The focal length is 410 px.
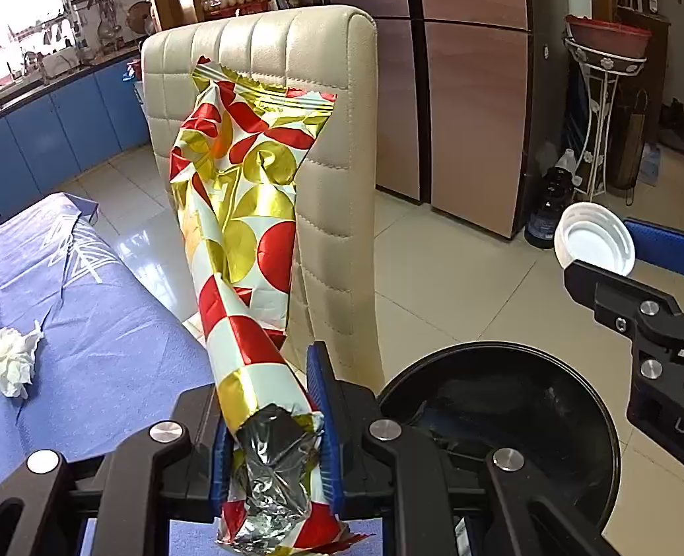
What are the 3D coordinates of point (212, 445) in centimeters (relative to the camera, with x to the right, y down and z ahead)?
(-2.5, 3.5, 7.6)

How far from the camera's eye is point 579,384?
302 mm

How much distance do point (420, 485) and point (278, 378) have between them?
38mm

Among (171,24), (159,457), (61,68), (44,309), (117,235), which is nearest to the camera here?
(159,457)

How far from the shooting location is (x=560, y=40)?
1221 millimetres

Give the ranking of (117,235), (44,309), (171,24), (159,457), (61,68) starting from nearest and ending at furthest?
(159,457), (44,309), (171,24), (117,235), (61,68)

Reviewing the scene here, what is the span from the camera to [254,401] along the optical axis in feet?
0.259

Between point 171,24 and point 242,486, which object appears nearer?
point 242,486

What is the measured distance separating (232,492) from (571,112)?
6.422ft

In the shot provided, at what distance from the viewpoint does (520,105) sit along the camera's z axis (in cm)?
114.6

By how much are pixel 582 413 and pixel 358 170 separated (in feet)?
0.957

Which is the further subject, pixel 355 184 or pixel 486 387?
pixel 486 387

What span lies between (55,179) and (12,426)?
3051mm

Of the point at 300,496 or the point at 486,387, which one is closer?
the point at 300,496

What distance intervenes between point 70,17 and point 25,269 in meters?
3.358

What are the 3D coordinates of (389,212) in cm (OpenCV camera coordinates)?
(21.0, -27.9, 173.4)

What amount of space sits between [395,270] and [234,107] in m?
1.331

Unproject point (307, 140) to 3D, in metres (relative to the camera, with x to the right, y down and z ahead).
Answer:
(-0.013, -0.056, 0.159)

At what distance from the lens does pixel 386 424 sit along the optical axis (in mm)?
84

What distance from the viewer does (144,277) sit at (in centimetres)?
162.2

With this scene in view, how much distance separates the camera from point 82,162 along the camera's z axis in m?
2.572

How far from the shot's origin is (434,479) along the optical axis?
68mm

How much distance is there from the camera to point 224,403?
8.3 centimetres
